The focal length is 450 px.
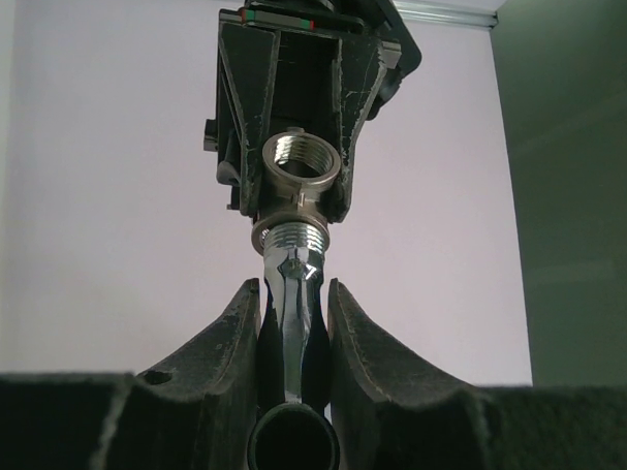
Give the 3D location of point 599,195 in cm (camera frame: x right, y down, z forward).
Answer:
(94.9, -13.0, 149.5)

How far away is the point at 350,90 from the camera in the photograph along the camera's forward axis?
170 millimetres

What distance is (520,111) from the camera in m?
1.60

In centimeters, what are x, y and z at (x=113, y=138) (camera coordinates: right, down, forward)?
(-34.7, -16.6, 75.7)

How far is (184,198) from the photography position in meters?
0.78

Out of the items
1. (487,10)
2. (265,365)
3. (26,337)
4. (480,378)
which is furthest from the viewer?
(487,10)

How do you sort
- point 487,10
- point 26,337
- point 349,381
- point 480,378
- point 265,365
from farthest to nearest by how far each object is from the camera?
point 487,10 → point 480,378 → point 26,337 → point 265,365 → point 349,381

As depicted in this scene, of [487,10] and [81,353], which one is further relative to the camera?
[487,10]

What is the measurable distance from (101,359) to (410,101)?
744 millimetres

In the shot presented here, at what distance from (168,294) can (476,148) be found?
678mm

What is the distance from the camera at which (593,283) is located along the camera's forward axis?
5.044 ft

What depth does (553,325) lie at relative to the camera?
166.3 centimetres

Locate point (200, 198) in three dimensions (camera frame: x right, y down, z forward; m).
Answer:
(-0.200, -0.064, 0.783)

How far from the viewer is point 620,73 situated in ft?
4.53

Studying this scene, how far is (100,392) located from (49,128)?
840 millimetres

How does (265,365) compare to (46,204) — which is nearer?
(265,365)

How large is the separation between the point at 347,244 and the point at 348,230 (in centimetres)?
2.5

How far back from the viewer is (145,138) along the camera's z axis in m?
0.77

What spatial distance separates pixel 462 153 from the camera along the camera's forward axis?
92.7cm

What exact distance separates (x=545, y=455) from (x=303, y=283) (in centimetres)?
10.0

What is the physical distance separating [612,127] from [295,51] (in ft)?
5.23

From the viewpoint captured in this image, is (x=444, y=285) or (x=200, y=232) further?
(x=444, y=285)

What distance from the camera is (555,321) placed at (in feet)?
5.44
